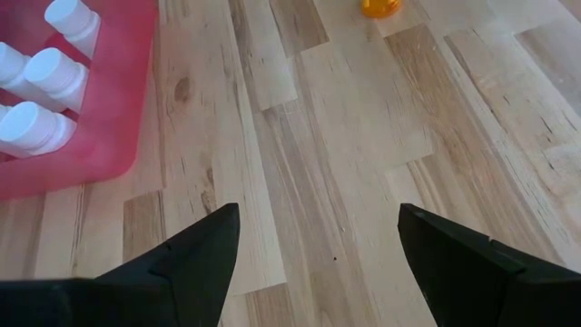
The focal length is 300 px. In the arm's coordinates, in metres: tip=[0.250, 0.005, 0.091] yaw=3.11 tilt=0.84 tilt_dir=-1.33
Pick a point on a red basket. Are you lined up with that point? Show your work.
Red basket: pixel (95, 157)
Where the gripper would land if it went straight down: (353, 254)
Offset right in the image ≈ -0.198 m
Offset up in the image ≈ 0.077 m
Image right, in the arm's axes = (cos(yaw), sin(yaw)) = (cos(3.11), sin(3.11)) = (-1.000, 0.032)
Image up, in the arm's axes = (-sin(yaw), cos(yaw)) = (-0.032, -1.000)
Move = offset right * image right + offset up * image up = -0.198 * (-1.000, 0.032) + 0.077 * (-0.032, -1.000) = (0.196, -0.083) m
Target = tip + move = (0.250, 0.005) + (0.196, -0.083) = (0.446, -0.078) m
Length of the move = sqrt(0.196^2 + (-0.083)^2) = 0.213 m
Lined up (within 0.02 m)? 0.213 >= 0.02, so no
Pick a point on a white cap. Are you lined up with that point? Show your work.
White cap: pixel (13, 59)
Where the gripper would land if it went straight down: (353, 254)
Offset right in the image ≈ -0.291 m
Offset up in the image ≈ 0.173 m
Image right, in the arm's axes = (cos(yaw), sin(yaw)) = (cos(3.11), sin(3.11)) = (-1.000, 0.032)
Image up, in the arm's axes = (-sin(yaw), cos(yaw)) = (-0.032, -1.000)
Move = offset right * image right + offset up * image up = -0.291 * (-1.000, 0.032) + 0.173 * (-0.032, -1.000) = (0.285, -0.182) m
Target = tip + move = (0.250, 0.005) + (0.285, -0.182) = (0.535, -0.177) m
Length of the move = sqrt(0.285^2 + (-0.182)^2) = 0.338 m
Lined up (within 0.02 m)? 0.338 >= 0.02, so no
